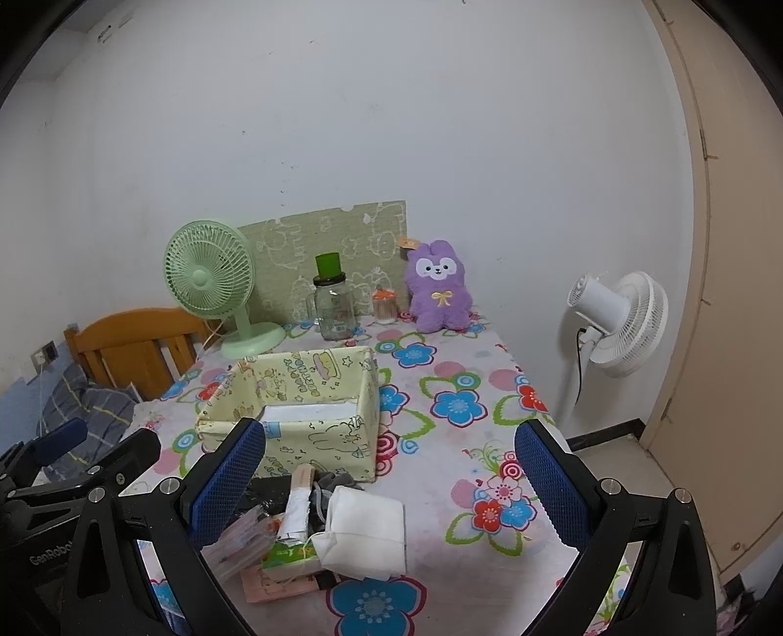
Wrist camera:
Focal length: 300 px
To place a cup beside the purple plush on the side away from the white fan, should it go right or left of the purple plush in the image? left
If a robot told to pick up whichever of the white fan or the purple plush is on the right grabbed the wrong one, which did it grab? the purple plush
